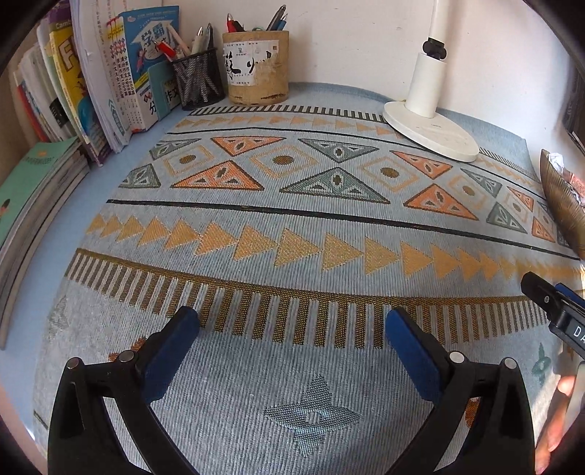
Input: Camera-to-surface at (x=318, y=238) range (inches)? Round it. Format: JSON
Output: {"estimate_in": 6}
Input: camera to the surface at (x=117, y=197) distance pls
In inches, please. Round it. Format: JSON
Output: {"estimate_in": 7}
Input: is the camera less than 8.9 inches away from the surface at (x=212, y=268)
Format: JSON
Output: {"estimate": true}
Input: What's the z-distance of the surface at (x=233, y=411) from the camera (inches)? Round it. Format: JSON
Output: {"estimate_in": 3}
Input: Which is further off, the surface at (x=229, y=233) or the surface at (x=400, y=189)? Format: JSON
Output: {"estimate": "surface at (x=400, y=189)"}
Input: Estimate depth: the surface at (x=471, y=289). In inches, please. Round it. Format: JSON
Output: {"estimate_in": 5}
